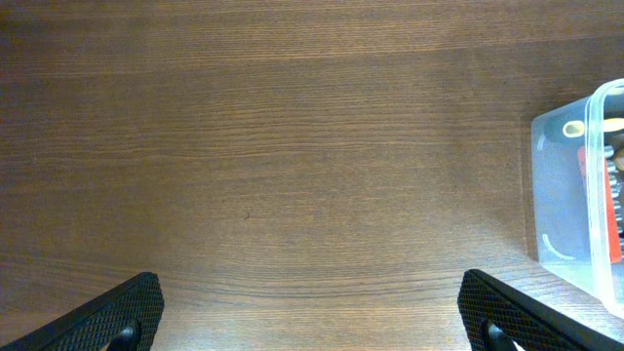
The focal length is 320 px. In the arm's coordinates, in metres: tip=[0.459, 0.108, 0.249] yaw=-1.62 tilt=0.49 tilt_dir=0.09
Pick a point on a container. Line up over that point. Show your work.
Container: at (570, 194)
Spot straight below the gripper: (329, 212)
Gap right in the picture ~ 0.229 m
Gap up in the picture ~ 0.023 m
Picture right, in the arm's axes = (cos(yaw), sin(yaw)) = (cos(-1.62), sin(-1.62)) = (-0.049, -0.999)
Picture up, in the arm's axes = (-sin(yaw), cos(yaw)) = (0.999, -0.049)
Move = gap right * picture right + gap up * picture up = 0.229 * (-0.049, -0.999) + 0.023 * (0.999, -0.049) = (0.012, -0.230) m
New position = tip + move = (0.459, 0.108) + (0.012, -0.230) = (0.471, -0.122) m
Distance to move = sqrt(0.012**2 + (-0.230)**2) = 0.230 m
Lined up to begin with (within 0.02 m)? 0.230 >= 0.02, so no
